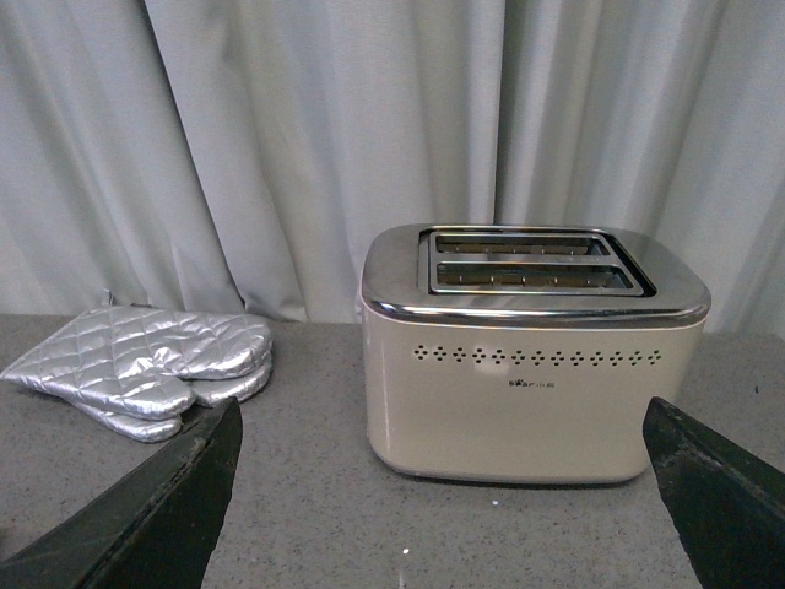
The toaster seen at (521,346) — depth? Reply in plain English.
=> 33.0 centimetres or so.
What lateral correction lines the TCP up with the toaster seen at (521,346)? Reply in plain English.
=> Probably 7.8 centimetres right.
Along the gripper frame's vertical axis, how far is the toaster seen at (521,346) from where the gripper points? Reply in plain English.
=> You'd move 12.3 centimetres down.
